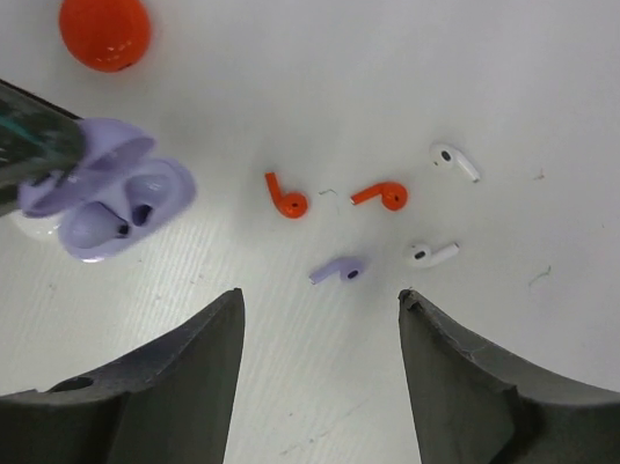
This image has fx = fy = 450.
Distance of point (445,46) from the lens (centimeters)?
It's about 26.1 cm away.

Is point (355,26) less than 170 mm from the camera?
Nope.

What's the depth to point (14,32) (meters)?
0.275 m from the camera.

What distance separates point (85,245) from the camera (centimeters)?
Depth: 15.4 cm.

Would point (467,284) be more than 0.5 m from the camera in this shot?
Nope.

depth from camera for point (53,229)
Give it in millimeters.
I'd say 276 mm.

